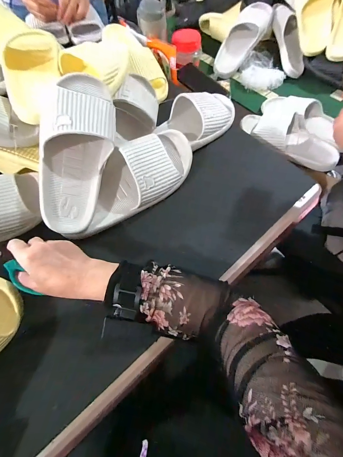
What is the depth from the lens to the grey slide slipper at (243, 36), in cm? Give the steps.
Edges: (266, 3), (218, 77)
Real size across the view ~ 29.6 cm
Size in the image = sqrt((266 - 218)**2 + (77 - 3)**2) = 88 px
Focal length ~ 220 px
Distance = focal length * real size / size in the image = 220 * 29.6 / 88 = 74.0 cm
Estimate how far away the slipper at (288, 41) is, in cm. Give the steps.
Edges: (280, 3), (294, 78)
Real size across the view ~ 25.9 cm
Size in the image = sqrt((294 - 280)**2 + (78 - 3)**2) = 76 px
Distance = focal length * real size / size in the image = 220 * 25.9 / 76 = 75.0 cm
